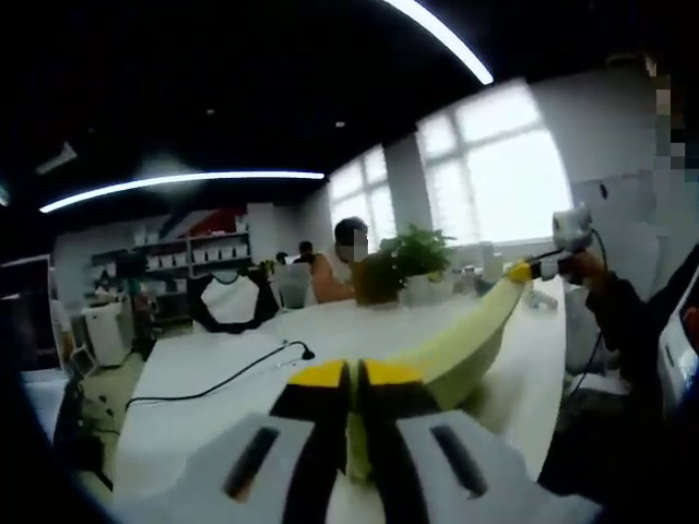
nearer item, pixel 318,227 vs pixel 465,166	Pixel 465,166
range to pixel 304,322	0.96 meters
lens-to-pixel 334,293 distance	1.35 meters
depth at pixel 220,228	4.48 meters
